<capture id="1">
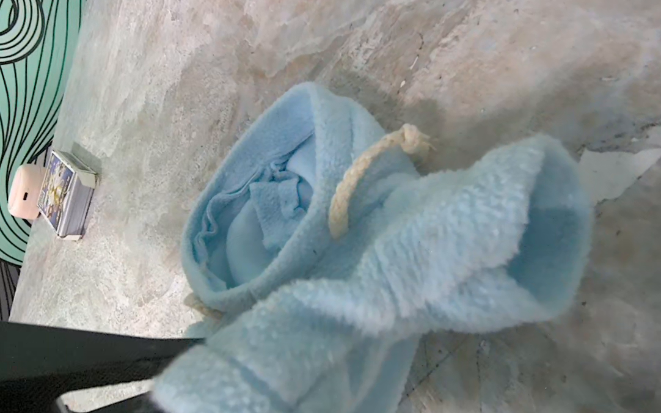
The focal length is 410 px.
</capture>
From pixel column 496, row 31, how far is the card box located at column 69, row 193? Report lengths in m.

0.363 m

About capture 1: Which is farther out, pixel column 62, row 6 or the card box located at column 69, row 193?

pixel column 62, row 6

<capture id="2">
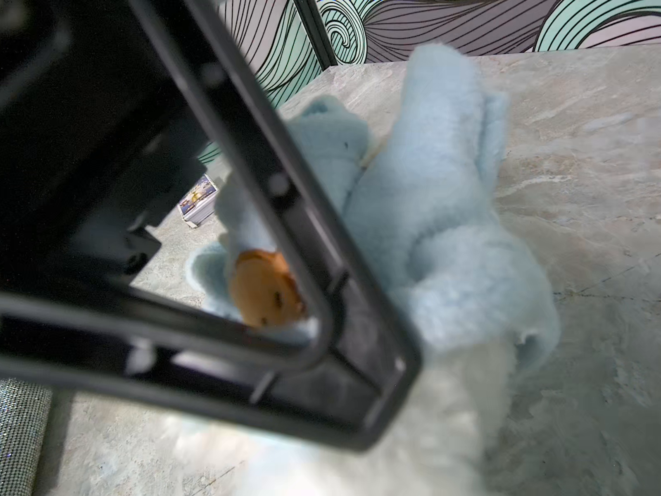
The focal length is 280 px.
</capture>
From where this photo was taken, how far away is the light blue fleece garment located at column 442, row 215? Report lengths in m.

0.064 m

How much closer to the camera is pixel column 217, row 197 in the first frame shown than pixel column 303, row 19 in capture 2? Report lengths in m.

0.402 m

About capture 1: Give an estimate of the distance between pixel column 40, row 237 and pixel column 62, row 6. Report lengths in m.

0.277 m

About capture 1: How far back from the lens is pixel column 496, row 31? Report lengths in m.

0.148 m

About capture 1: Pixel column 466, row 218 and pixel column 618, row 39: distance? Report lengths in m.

0.085 m

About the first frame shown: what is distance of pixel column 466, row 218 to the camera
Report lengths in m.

0.081 m

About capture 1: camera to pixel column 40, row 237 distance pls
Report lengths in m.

0.463 m

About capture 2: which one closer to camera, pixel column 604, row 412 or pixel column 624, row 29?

pixel column 604, row 412

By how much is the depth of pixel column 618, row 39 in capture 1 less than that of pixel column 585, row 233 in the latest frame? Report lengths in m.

0.041 m

